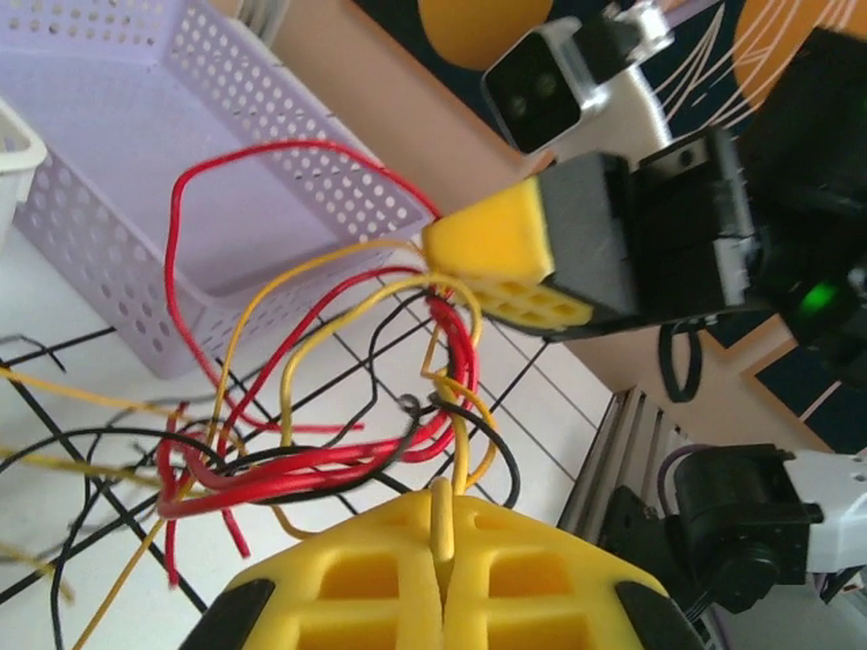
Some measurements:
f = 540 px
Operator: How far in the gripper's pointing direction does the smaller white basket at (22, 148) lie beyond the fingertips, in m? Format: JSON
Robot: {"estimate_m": 0.203}
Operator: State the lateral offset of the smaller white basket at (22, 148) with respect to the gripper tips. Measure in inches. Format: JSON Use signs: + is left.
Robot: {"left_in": 8.0}
